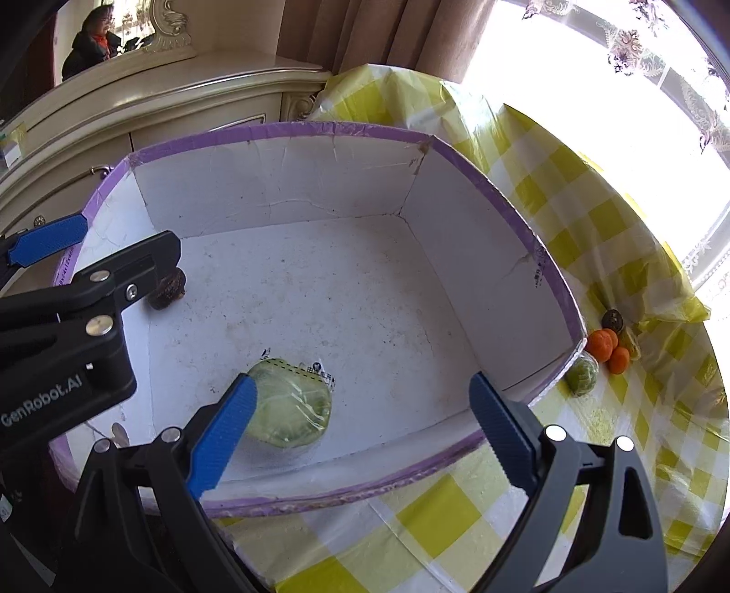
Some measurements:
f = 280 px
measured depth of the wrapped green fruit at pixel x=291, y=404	6 inches
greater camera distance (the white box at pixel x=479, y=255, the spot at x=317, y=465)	the white box at pixel x=479, y=255
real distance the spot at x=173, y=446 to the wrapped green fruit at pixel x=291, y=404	4 inches
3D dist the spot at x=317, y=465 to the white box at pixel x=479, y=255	9 inches
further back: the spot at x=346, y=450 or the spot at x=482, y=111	the spot at x=482, y=111
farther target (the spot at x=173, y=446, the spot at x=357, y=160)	the spot at x=357, y=160
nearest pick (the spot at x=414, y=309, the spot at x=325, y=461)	the spot at x=325, y=461
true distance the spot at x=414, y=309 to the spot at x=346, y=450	6 inches
